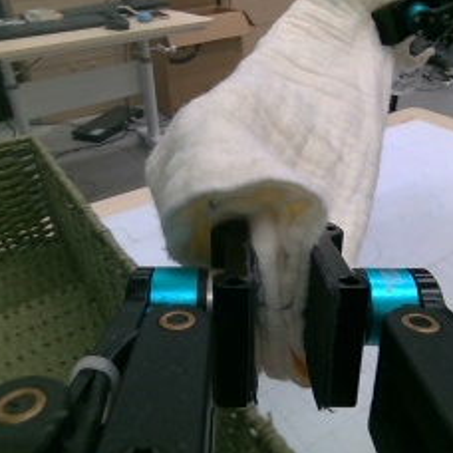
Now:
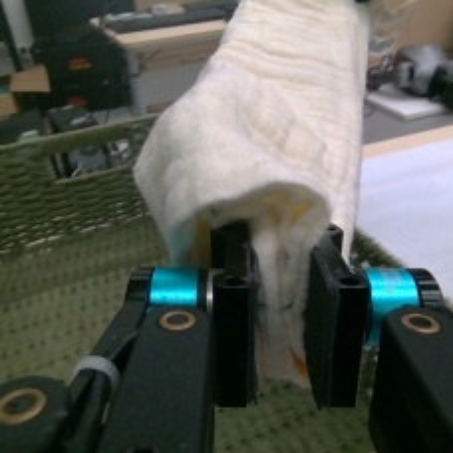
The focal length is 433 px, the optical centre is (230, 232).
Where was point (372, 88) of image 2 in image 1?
hidden
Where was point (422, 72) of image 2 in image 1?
hidden
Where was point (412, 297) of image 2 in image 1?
on the gripper
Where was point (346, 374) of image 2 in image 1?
on the gripper
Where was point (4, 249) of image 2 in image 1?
out of view
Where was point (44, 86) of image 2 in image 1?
out of view
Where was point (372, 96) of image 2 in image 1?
hidden
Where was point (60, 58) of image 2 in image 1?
out of view
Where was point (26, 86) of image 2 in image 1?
out of view
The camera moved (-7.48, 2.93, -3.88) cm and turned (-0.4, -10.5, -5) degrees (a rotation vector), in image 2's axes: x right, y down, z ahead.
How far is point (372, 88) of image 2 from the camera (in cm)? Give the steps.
Match in image 1: hidden, so can't triangulate
Depth ≈ 268.9 cm
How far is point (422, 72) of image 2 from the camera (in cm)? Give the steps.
Match in image 1: hidden, so can't triangulate
Depth ≈ 247.1 cm
